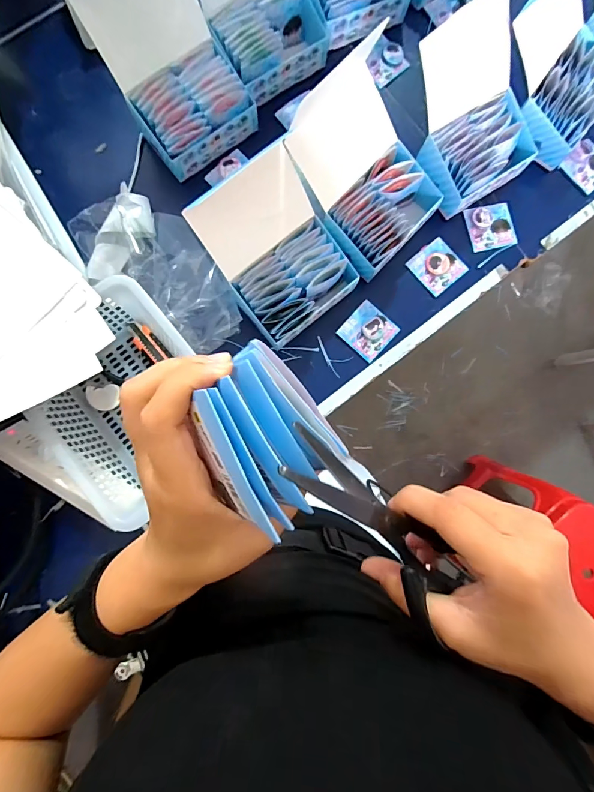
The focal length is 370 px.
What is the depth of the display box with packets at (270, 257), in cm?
48.4
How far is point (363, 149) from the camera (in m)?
0.42
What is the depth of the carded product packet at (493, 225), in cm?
56.7
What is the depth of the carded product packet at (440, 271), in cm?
56.0
